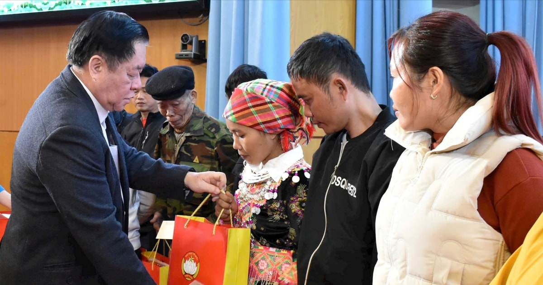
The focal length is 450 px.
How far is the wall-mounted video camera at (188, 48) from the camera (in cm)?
360.2
